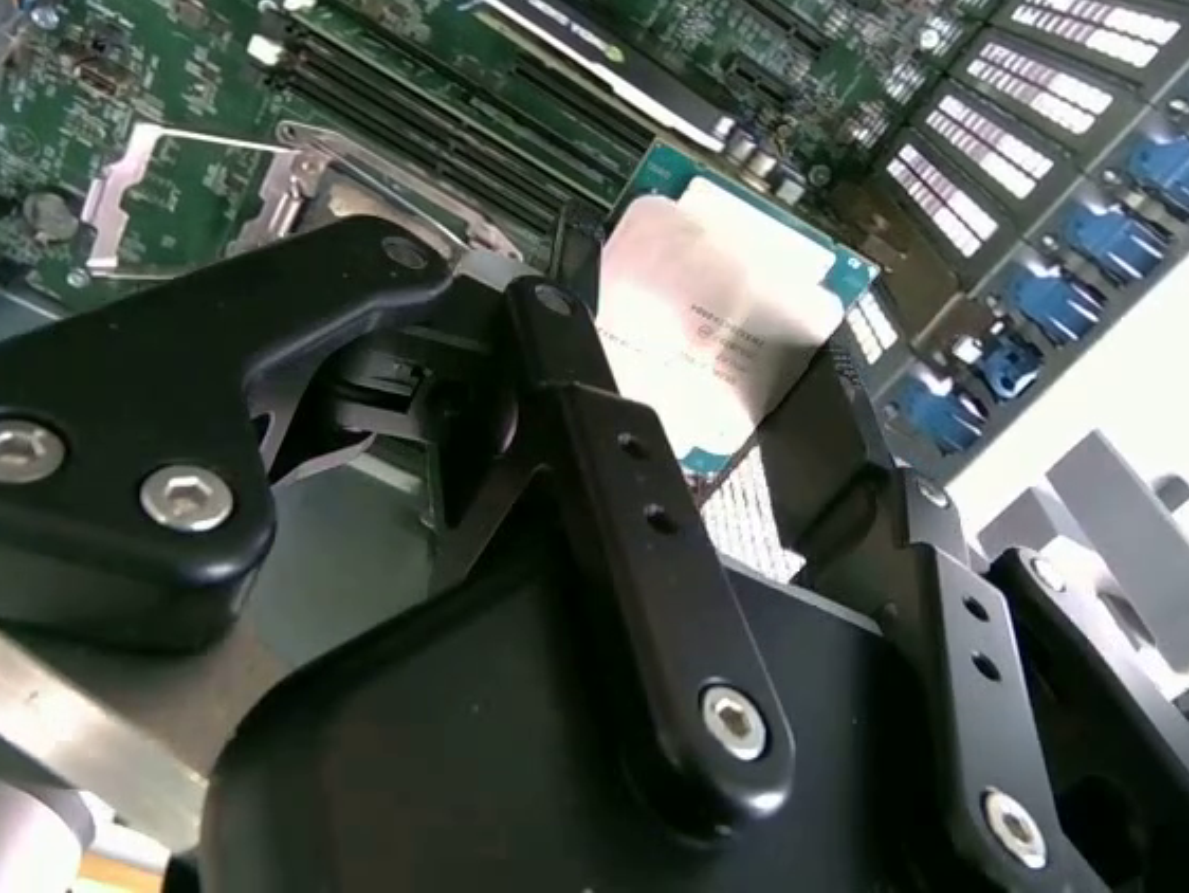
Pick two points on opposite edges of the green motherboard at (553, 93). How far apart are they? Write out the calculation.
Physical size ≈ 33.3 cm
Edges: (1, 93), (917, 93)
Apparent size = 917 - 1 = 916 px
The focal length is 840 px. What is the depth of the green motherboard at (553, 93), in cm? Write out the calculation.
Depth = focal length · physical size / apparent size = 840 · 33.3 / 916 = 30.5 cm
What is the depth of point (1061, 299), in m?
0.20
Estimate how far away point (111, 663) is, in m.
0.06
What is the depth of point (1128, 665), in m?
0.10
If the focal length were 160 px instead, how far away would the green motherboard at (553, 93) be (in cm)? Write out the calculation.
Depth = focal length · physical size / apparent size = 160 · 33.3 / 916 = 5.8 cm
